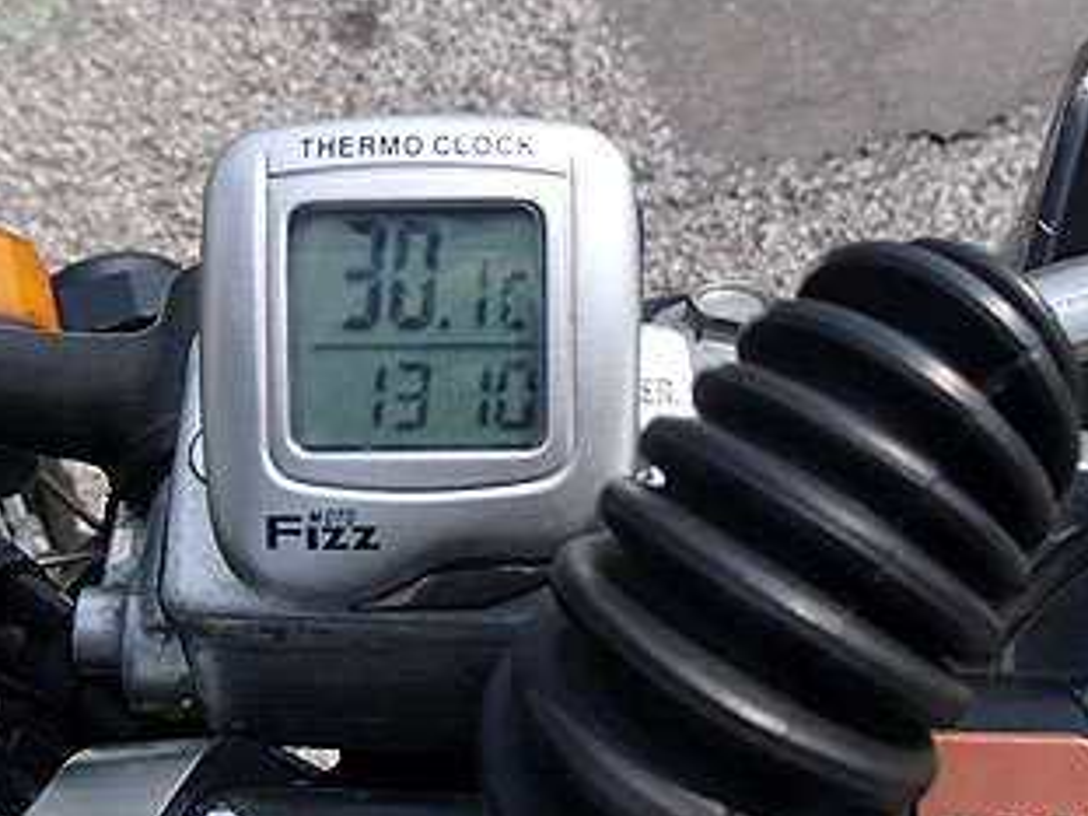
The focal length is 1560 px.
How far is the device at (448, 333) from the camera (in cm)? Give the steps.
Endpoints: (383, 116), (383, 598)
Real size ≈ 5.5 cm
Apparent size = 598 - 116 = 482 px
Depth = focal length * real size / apparent size = 1560 * 5.5 / 482 = 17.8 cm
